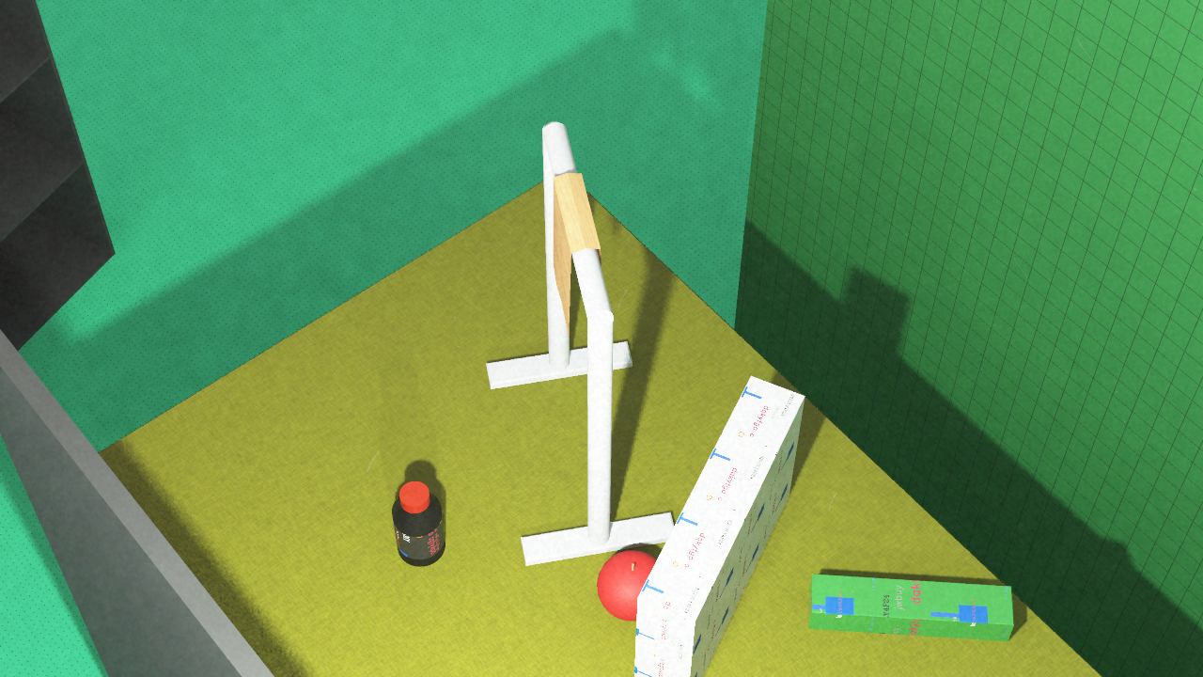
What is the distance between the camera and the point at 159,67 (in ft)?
11.168

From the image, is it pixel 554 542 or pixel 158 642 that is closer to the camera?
pixel 158 642

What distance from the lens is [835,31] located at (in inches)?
91.95

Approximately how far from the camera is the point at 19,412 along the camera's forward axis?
1779mm

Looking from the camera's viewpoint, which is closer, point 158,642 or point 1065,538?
point 158,642

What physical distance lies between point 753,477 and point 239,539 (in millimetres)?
559

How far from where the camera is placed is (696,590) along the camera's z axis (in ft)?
5.867

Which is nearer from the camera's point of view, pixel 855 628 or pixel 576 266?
pixel 576 266

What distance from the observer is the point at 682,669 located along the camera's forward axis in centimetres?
185.7

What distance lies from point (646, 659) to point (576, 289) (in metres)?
0.517

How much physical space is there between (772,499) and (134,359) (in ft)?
4.624

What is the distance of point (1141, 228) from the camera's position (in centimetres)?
207.2

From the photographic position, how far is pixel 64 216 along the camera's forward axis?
315.1 centimetres

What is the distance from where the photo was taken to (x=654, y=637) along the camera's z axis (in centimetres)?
183.1

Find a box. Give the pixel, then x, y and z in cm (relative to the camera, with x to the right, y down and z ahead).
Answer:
[911, 607], at (31.1, 27.0, 195.1)

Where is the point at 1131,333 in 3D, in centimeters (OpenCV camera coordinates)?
(59.5, -0.6, 218.3)

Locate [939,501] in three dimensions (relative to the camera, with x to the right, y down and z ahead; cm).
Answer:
(47.7, 23.0, 274.5)

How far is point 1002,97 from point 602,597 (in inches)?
28.07
